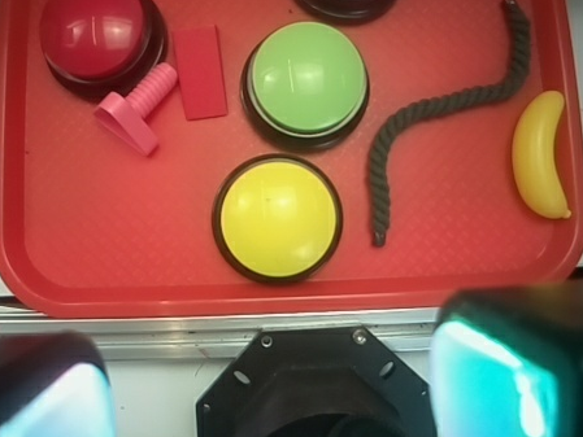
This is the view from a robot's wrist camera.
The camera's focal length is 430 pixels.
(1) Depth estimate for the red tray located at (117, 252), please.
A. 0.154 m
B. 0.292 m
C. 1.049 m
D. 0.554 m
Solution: B
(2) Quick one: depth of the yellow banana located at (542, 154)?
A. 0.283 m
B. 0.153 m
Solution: A
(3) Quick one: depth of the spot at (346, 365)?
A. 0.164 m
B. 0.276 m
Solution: B
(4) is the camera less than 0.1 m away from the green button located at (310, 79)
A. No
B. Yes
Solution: A
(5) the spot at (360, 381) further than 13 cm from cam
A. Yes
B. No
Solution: A
